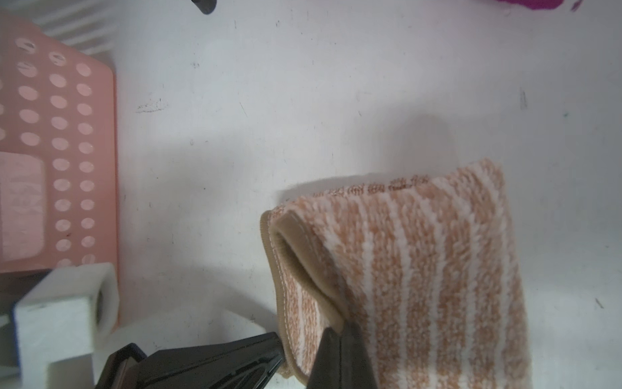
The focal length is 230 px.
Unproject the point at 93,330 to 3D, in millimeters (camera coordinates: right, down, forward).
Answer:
(-96, 56, 102)

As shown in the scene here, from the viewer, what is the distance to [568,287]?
10.8 cm

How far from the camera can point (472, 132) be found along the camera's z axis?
123 millimetres

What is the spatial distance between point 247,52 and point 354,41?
0.256 feet

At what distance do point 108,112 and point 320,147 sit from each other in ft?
0.63

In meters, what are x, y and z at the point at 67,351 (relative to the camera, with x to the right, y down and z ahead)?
(-0.105, 0.063, 0.099)

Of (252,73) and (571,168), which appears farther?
(252,73)

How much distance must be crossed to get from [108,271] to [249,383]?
10.1 cm

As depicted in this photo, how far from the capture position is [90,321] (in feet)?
0.33

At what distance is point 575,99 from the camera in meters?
0.11

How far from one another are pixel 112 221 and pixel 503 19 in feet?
1.01

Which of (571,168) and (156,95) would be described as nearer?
(571,168)

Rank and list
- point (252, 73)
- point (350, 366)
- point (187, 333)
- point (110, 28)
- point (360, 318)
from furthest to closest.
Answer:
point (110, 28) > point (187, 333) > point (252, 73) > point (360, 318) > point (350, 366)

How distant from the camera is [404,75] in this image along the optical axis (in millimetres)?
134

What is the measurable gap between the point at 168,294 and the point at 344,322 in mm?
176

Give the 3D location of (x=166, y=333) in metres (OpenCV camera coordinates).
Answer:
(-0.126, 0.114, 0.197)

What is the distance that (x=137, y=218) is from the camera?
0.681 feet

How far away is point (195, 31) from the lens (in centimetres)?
18.5

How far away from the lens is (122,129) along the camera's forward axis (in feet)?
0.70

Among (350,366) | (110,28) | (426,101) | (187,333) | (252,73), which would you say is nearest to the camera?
(350,366)

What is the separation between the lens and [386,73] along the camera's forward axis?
137 mm

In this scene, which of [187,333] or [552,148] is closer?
[552,148]
